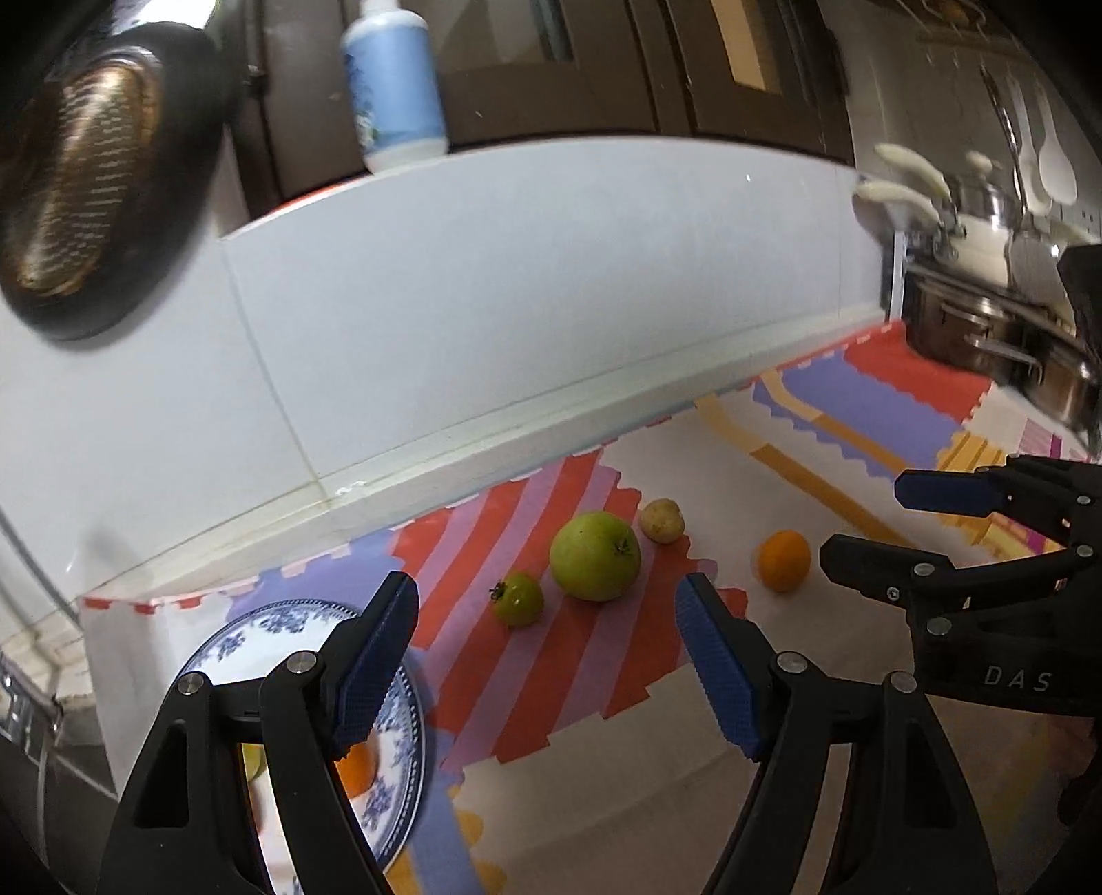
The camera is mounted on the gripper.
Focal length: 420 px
[request] 0.8 inches wide hole, the green apple seen at (594, 551) pass or not
True or false?
[reply] false
[request] If I'm looking through this camera, how far away is the blue-and-white plate seen at (262, 638)? Report lengths in inches.
[reply] roughly 8.9 inches
[request] Need depth of the green apple seen at (594, 551) from the camera. Report lengths in inches.
[reply] roughly 8.2 inches
